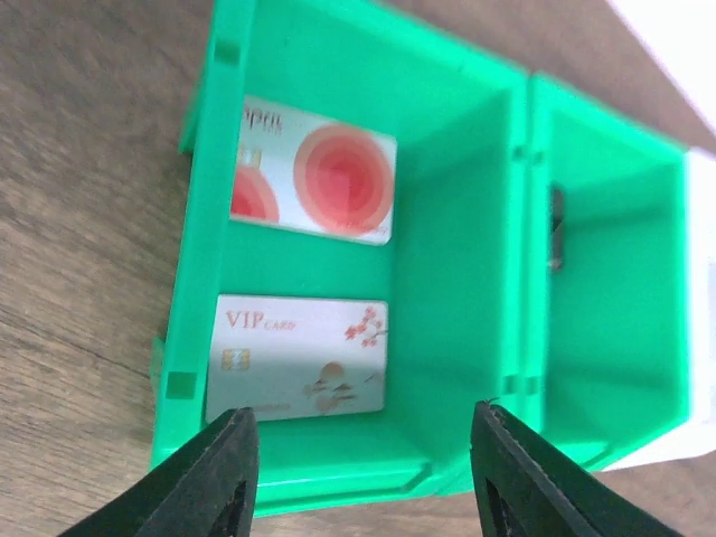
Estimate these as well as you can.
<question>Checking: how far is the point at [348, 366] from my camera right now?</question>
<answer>By my estimate, the point at [348, 366] is 0.212 m from the camera.</answer>
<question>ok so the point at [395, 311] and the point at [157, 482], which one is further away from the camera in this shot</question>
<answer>From the camera's viewpoint, the farther of the point at [395, 311] and the point at [157, 482] is the point at [395, 311].</answer>
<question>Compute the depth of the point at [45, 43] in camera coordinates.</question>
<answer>The distance from the camera to the point at [45, 43] is 0.165 m.</answer>
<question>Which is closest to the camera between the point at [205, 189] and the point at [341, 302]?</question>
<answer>Weighing the point at [205, 189] against the point at [341, 302] for camera distance, the nearer is the point at [205, 189].</answer>
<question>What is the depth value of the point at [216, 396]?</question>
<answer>The depth of the point at [216, 396] is 0.183 m.</answer>
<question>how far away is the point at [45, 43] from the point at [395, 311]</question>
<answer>The actual distance between the point at [395, 311] and the point at [45, 43] is close to 0.183 m.</answer>
